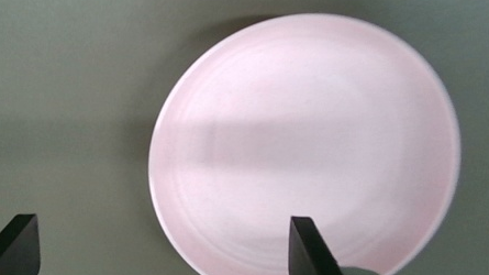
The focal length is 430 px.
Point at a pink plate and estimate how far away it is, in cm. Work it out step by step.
Location: (304, 156)
Edges: (153, 201), (454, 111)
Span in pixels = √((454 - 153)² + (201 - 111)²) = 314 px
True span ≈ 20.3 cm
Depth = focal length × true span / span in pixels = 430 × 20.3 / 314 = 27.8 cm
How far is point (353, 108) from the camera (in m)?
0.291
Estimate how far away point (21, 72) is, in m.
0.290
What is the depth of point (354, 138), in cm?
29.6
